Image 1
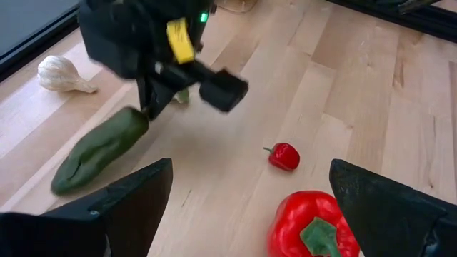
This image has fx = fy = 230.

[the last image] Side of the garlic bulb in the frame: left.
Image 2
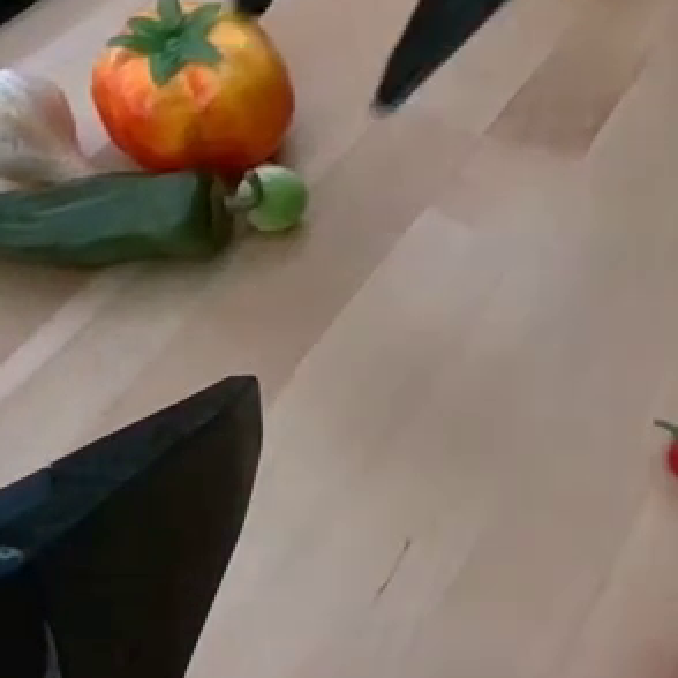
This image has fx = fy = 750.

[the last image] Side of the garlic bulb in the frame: left.
